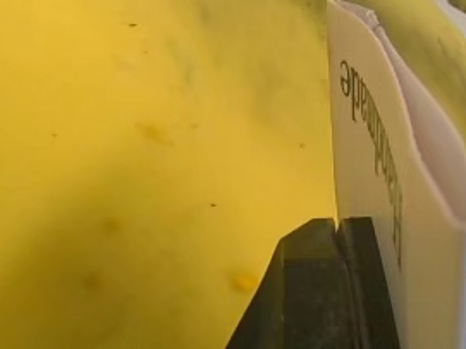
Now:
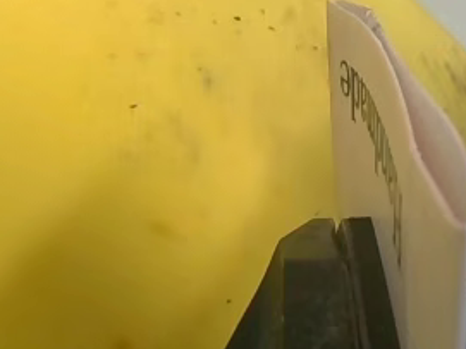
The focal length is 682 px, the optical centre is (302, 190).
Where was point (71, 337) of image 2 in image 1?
[63, 205]
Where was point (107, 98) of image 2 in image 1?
[108, 12]
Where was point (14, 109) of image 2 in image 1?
[20, 6]
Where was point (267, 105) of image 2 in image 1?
[260, 43]
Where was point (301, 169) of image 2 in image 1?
[290, 103]
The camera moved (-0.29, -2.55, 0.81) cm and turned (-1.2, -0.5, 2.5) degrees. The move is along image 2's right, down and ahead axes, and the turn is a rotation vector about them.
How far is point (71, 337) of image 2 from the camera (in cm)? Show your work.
In image 1: (63, 205)
Lens distortion: small
Corrected for the turn = (63, 205) rotated by (1.2, 0.5, -2.5) degrees = (70, 201)
Disparity in y = 201 - 337 = -136 px
Pixels from centre = 201 - 190 = 11 px
Depth = (focal length * move down - pixels from centre * move ahead) / disparity = (682 * (-2.55) - 11 * 0.81) / (-136) = (-1739.1 - 8.91) / (-136) = -1748.01 / (-136) = 12.9 cm
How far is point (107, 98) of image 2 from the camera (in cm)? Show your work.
In image 1: (108, 12)
Lens distortion: small
Corrected for the turn = (108, 12) rotated by (1.2, 0.5, -2.5) degrees = (105, 6)
Disparity in y = 6 - 98 = -92 px
Pixels from centre = 6 - 190 = -184 px
Depth = (focal length * move down - pixels from centre * move ahead) / disparity = (682 * (-2.55) - (-184) * 0.81) / (-92) = (-1739.1 - (-149.04)) / (-92) = -1590.06 / (-92) = 17.3 cm
